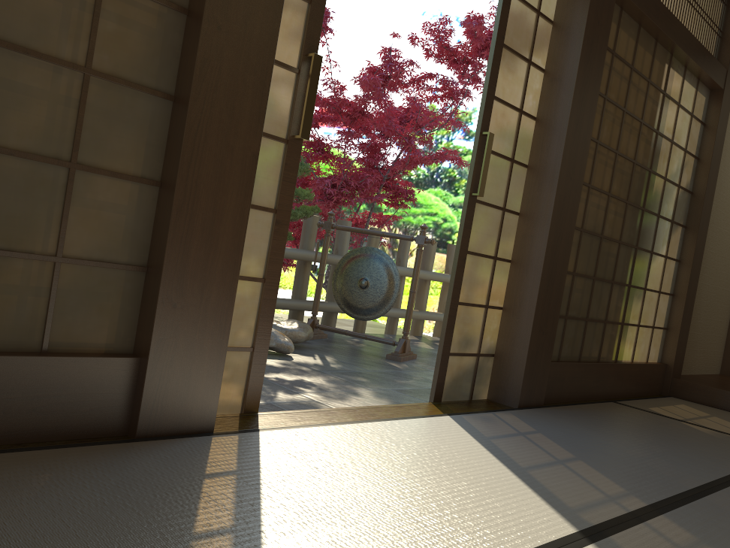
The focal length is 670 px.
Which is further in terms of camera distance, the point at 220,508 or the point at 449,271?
the point at 449,271

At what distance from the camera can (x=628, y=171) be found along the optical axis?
406cm

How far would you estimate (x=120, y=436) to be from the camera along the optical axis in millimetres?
1905

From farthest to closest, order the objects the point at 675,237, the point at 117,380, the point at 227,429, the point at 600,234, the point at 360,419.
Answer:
1. the point at 675,237
2. the point at 600,234
3. the point at 360,419
4. the point at 227,429
5. the point at 117,380

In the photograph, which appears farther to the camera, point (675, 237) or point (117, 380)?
point (675, 237)

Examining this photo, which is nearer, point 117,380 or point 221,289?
point 117,380

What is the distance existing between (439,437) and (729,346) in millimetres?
4406

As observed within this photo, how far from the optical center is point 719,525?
6.50 feet

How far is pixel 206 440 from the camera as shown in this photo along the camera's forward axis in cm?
196

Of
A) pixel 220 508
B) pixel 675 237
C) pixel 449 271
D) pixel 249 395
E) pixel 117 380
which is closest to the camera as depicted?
pixel 220 508

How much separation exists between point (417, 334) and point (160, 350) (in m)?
5.34

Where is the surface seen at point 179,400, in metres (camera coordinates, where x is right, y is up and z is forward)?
(-0.55, -0.37, 1.97)

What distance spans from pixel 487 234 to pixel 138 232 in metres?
1.88

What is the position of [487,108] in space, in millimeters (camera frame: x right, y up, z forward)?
(580, 780, 3148)

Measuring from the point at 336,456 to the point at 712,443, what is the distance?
7.21 ft

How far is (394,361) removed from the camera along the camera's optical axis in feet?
16.3

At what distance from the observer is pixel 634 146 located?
407 centimetres

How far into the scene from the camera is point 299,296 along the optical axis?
5.89 m

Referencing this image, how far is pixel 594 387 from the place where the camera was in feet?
13.2

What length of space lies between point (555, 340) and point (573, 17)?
1698 mm

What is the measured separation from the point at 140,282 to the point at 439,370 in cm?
165

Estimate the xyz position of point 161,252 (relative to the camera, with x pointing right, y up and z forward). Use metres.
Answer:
(-0.58, 0.06, 1.89)

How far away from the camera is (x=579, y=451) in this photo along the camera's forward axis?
2.62 m
